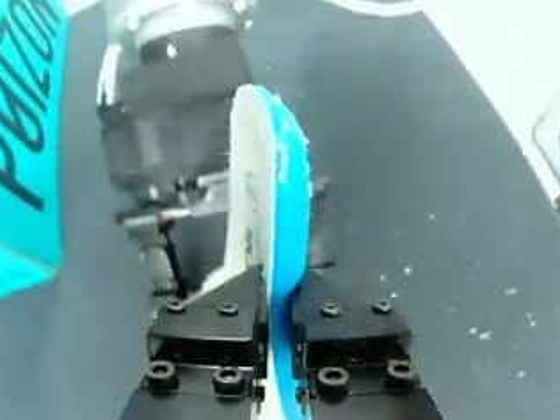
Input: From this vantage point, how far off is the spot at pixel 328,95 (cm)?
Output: approx. 31.9 centimeters
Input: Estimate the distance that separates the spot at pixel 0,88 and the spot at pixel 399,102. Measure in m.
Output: approx. 0.364 meters
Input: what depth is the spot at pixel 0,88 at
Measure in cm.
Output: approx. 26.1 centimeters
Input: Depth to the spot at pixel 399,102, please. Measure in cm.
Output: approx. 30.5 centimeters
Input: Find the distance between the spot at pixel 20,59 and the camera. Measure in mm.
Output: approx. 301 millimeters
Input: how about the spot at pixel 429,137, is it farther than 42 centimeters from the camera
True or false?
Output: false
